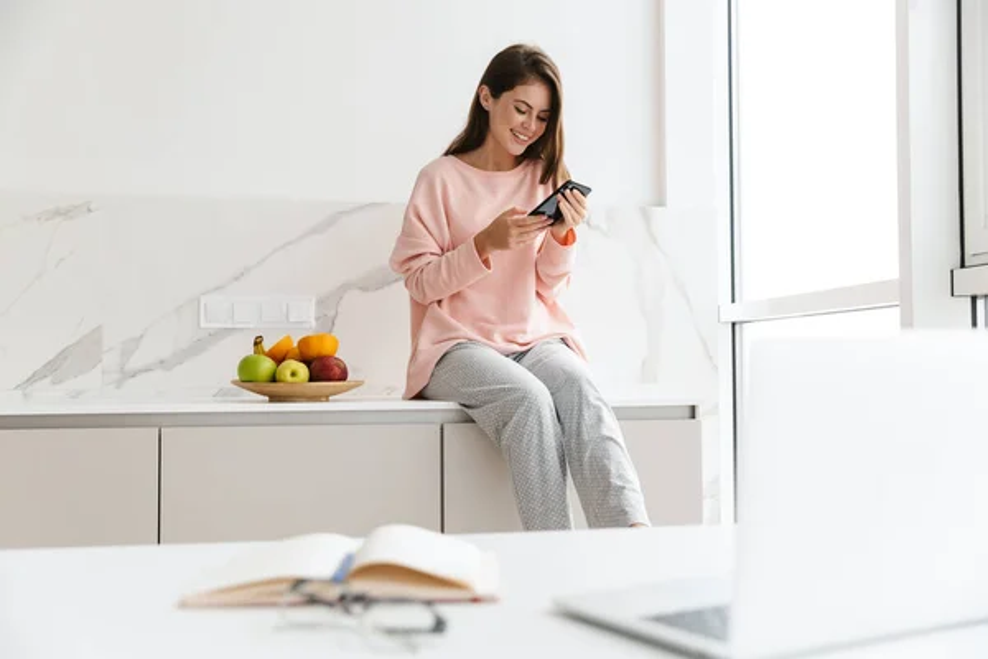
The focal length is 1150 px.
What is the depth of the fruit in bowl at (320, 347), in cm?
263.7
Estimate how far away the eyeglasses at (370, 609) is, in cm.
68.1
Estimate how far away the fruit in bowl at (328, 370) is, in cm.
259.2
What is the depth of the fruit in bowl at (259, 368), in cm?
255.3
